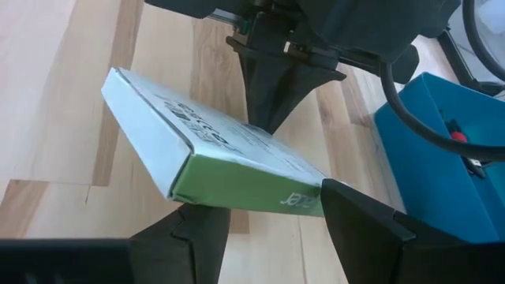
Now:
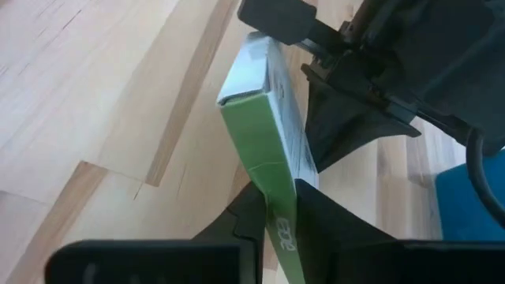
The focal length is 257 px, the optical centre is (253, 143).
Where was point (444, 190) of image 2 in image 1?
[383, 124]
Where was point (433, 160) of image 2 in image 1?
[369, 101]
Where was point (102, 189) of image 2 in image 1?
[45, 203]
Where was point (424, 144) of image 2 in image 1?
[358, 89]
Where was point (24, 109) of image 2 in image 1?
out of view
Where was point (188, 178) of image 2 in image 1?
[139, 170]
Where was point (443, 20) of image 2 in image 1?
moved
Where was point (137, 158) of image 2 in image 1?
[77, 163]
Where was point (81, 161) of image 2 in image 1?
[11, 180]
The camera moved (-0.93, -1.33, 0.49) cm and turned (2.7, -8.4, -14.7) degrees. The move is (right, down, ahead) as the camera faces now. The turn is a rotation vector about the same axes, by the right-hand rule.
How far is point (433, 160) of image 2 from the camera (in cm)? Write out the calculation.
Match in image 1: (369, 101)
Lens distortion: small
With the camera's turn undone = (369, 101) rotated by (-2.7, 8.4, 14.7) degrees = (423, 148)
Shift in y = 148 − 160 = -12 px
Pixels from centre = 148 − 143 = 5 px
Depth = (focal length × move down − pixels from centre × move ahead) ÷ shift = (257 × (-1.33) − 5 × 0.49) ÷ (-12) = (-341.81 − 2.45) ÷ (-12) = -344.26 ÷ (-12) = 28.7 cm
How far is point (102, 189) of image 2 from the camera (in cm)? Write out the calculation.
Match in image 1: (45, 203)
Lens distortion: small
With the camera's turn undone = (45, 203) rotated by (-2.7, 8.4, 14.7) degrees = (91, 164)
Shift in y = 164 − 189 = -25 px
Pixels from centre = 164 − 143 = 21 px
Depth = (focal length × move down − pixels from centre × move ahead) ÷ shift = (257 × (-1.33) − 21 × 0.49) ÷ (-25) = (-341.81 − 10.29) ÷ (-25) = -352.1 ÷ (-25) = 14.1 cm
